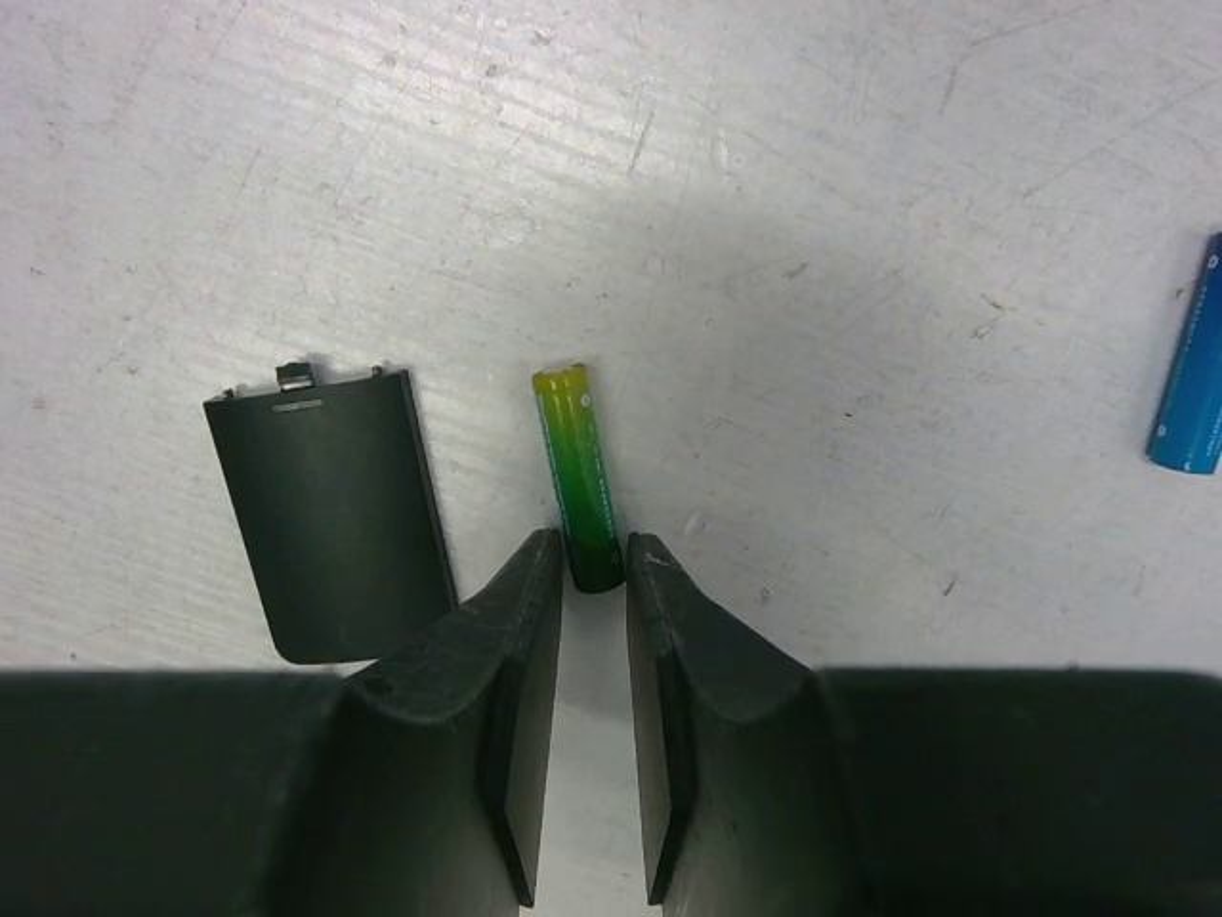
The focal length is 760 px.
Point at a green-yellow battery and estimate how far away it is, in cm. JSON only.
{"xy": [579, 469], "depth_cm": 13.8}
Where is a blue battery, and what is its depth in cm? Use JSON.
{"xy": [1188, 363], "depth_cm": 13.5}
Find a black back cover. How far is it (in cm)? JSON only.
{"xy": [335, 507], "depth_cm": 14.3}
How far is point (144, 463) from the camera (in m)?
0.147
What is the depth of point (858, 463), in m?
0.145
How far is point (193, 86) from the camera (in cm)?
12.8
